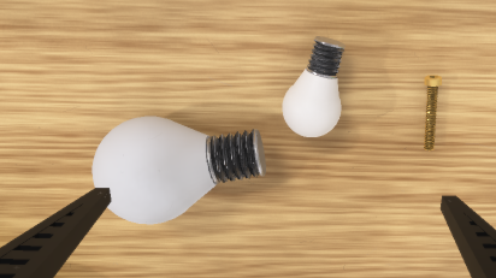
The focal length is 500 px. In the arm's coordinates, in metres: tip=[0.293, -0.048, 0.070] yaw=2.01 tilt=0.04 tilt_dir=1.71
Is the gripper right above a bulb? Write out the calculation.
Bulb: at (316, 92)
Spot straight below the gripper: (283, 79)
Error right in the image ≈ 0.017 m
Error up in the image ≈ 0.001 m
Image right, in the arm's axes = (cos(yaw), sin(yaw)) = (cos(2.01), sin(2.01)) = (-0.425, 0.905)
Image up, in the arm's axes = (-sin(yaw), cos(yaw)) = (-0.905, -0.425)
Move = error right · image right + error up · image up = 0.017 · (-0.425, 0.905) + 0.001 · (-0.905, -0.425) = (-0.008, 0.015) m
New position = tip + move = (0.293, -0.048) + (-0.008, 0.015) = (0.285, -0.033) m
Length of the move = √((-0.008)² + 0.015²) = 0.017 m
Lined up (within 0.02 m)? 0.017 < 0.02, so yes
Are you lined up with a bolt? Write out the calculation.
Bolt: at (431, 110)
Spot straight below the gripper: (283, 79)
Error right in the image ≈ 0.082 m
Error up in the image ≈ -0.014 m
Image right, in the arm's axes = (cos(yaw), sin(yaw)) = (cos(2.01), sin(2.01)) = (-0.425, 0.905)
Image up, in the arm's axes = (-sin(yaw), cos(yaw)) = (-0.905, -0.425)
Move = error right · image right + error up · image up = 0.082 · (-0.425, 0.905) + (-0.014) · (-0.905, -0.425) = (-0.022, 0.080) m
New position = tip + move = (0.293, -0.048) + (-0.022, 0.080) = (0.271, 0.032) m
Length of the move = √((-0.022)² + 0.080²) = 0.083 m
Lined up (within 0.02 m)? 0.083 ≥ 0.02, so no
